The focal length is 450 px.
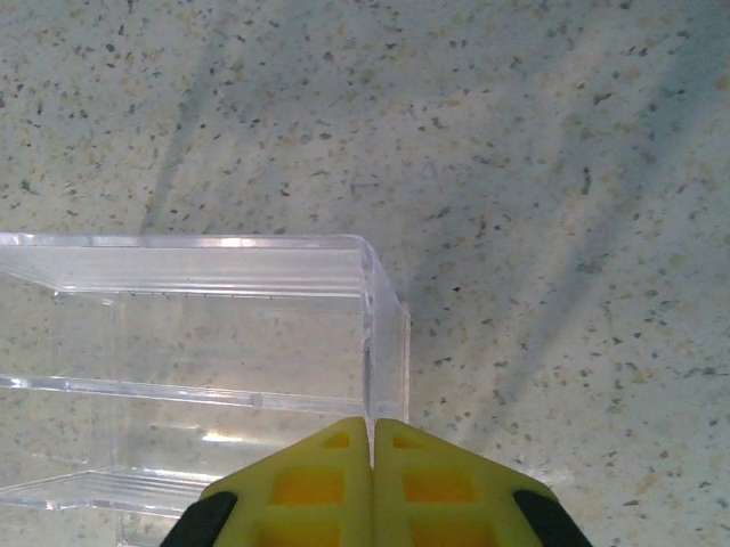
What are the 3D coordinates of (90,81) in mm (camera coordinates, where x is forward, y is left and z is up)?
(153, 96, 68)

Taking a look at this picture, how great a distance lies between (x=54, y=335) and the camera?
0.536 ft

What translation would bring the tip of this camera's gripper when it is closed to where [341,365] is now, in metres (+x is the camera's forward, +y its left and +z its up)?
(0.053, 0.010, 0.006)

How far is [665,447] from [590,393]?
0.027 m

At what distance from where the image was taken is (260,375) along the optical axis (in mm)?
151

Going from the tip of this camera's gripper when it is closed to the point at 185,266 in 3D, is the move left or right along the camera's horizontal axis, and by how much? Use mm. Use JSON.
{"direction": "left", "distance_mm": 55}

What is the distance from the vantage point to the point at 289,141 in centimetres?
14.3

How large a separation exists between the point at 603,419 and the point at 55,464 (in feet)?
0.641

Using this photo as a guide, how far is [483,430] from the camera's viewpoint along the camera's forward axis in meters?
0.140

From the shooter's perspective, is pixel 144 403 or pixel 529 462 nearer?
pixel 529 462

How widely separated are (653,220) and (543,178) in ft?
0.109

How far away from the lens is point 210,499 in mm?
61

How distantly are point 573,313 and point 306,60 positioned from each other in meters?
0.113

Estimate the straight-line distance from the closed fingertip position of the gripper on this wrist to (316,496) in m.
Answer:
0.024

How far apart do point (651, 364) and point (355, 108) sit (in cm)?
11.8

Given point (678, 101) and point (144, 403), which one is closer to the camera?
point (678, 101)

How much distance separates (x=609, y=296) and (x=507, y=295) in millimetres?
29

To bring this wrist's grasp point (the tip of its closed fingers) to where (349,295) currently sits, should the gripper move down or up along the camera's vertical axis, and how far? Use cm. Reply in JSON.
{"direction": "up", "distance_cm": 2.9}

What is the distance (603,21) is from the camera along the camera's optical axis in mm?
125

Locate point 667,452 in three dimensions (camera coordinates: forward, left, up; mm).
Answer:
(132, -90, -52)

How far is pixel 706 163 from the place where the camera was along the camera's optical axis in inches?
4.88

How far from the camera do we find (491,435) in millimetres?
140

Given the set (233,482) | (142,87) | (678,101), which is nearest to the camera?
(233,482)

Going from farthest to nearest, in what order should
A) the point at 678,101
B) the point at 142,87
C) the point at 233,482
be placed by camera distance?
the point at 142,87, the point at 678,101, the point at 233,482

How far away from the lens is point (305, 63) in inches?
5.52

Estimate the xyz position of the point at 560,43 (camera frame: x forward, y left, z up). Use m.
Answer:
(0.128, -0.056, 0.068)

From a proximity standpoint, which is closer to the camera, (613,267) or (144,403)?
(613,267)
